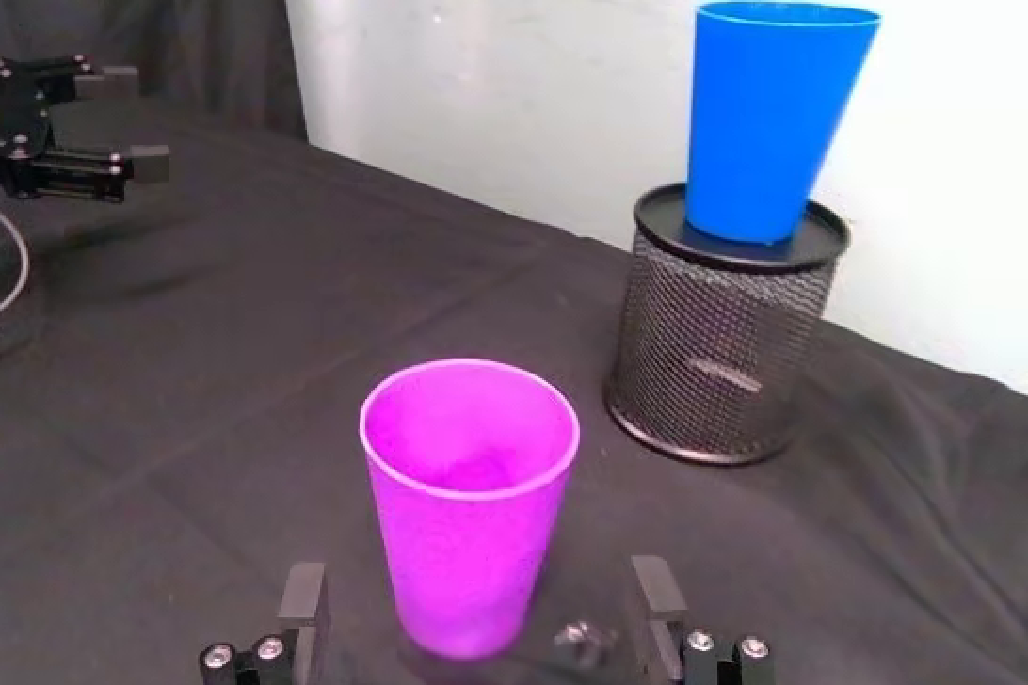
length estimate for the blue cup at pixel (774, 64) ... 10 cm
the purple cup at pixel (469, 441) major axis length ... 9 cm
width across the purple cup at pixel (469, 441) ... 5 cm
breadth of the blue cup at pixel (774, 64) ... 5 cm
the blue cup at pixel (774, 64) ↔ the purple cup at pixel (469, 441) distance ... 16 cm
